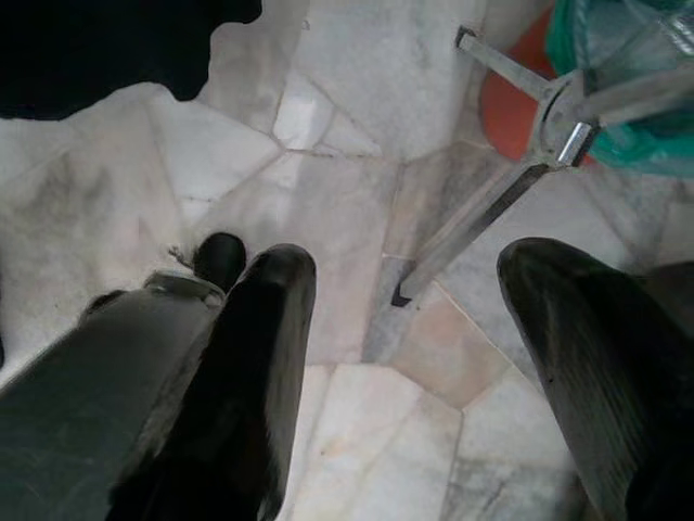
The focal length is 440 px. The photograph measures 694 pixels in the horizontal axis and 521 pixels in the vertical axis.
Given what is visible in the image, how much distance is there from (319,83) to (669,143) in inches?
17.22

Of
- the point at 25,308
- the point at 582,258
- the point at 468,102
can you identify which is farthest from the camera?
the point at 468,102

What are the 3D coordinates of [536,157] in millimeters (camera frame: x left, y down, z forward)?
(-169, -87, 391)

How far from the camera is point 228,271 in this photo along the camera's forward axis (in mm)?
614

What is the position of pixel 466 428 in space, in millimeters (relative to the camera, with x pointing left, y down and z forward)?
(-200, 290, 735)

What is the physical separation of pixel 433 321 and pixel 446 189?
0.21 m

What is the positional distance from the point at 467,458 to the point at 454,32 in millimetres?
692

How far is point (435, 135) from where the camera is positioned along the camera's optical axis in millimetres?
675

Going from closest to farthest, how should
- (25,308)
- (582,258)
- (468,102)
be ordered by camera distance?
(582,258)
(25,308)
(468,102)

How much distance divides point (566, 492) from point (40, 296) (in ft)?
3.02

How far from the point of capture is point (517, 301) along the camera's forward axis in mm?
94

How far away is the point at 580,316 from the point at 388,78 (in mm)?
647

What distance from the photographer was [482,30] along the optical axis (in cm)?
67.7

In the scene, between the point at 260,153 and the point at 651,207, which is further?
the point at 651,207

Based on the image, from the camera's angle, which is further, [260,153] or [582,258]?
[260,153]

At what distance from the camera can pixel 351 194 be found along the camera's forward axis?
0.66 metres

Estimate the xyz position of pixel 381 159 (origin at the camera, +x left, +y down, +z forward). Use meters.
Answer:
(-0.051, -0.145, 0.662)

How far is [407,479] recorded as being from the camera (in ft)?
2.37

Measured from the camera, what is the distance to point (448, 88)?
67.3cm

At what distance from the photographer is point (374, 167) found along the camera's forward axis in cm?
66.0

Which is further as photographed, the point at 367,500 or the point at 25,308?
the point at 367,500

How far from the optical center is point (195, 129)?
61.0 cm

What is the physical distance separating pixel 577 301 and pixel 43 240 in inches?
26.88
